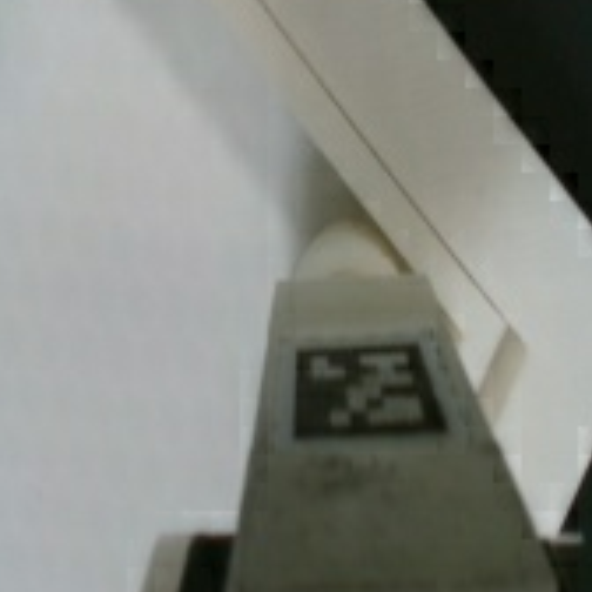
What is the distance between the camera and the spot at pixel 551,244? roughly 12.0 centimeters
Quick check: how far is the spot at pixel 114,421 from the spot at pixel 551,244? roughly 11.7 centimeters
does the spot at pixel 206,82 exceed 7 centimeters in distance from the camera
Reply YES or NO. YES
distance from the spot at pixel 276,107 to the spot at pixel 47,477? roughly 8.8 centimeters
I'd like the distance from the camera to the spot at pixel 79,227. roughly 15.6 centimeters
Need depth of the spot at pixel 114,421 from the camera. roughly 16.0 centimeters
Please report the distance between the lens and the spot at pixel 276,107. roughly 14.8 centimeters
